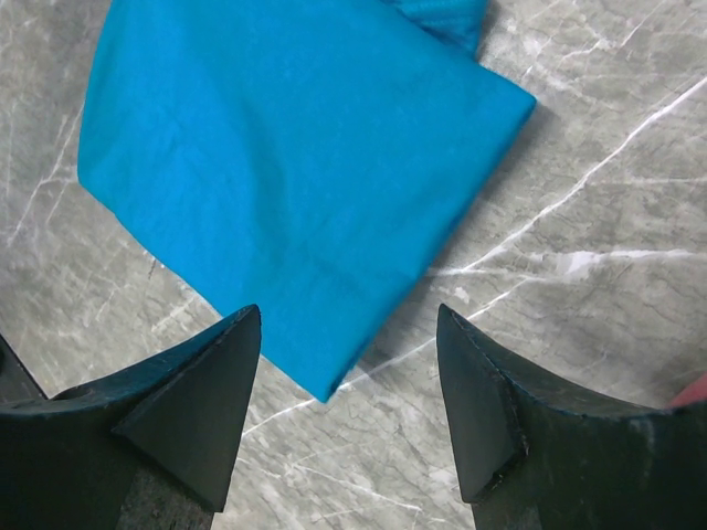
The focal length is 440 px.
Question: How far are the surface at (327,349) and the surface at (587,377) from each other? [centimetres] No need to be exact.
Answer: 12

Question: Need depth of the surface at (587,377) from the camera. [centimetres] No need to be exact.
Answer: 20

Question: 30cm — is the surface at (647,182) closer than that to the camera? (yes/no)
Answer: Yes

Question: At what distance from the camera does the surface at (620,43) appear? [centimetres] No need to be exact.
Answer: 17

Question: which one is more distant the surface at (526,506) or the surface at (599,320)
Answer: surface at (599,320)

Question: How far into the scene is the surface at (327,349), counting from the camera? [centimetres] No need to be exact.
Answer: 22

